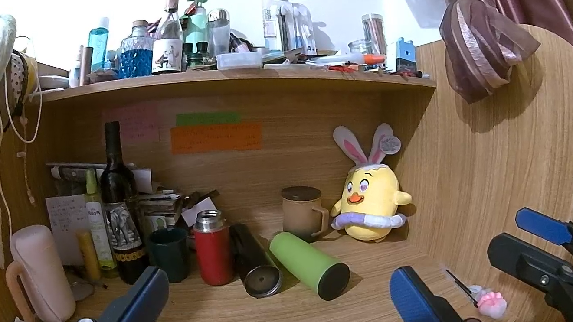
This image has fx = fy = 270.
When painting this scene from back to front, would the green cup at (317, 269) be painted after the brown mug? -> yes
If a background remover erased everything farther away than the nearer of the brown mug and the green cup, would the brown mug be erased? -> yes
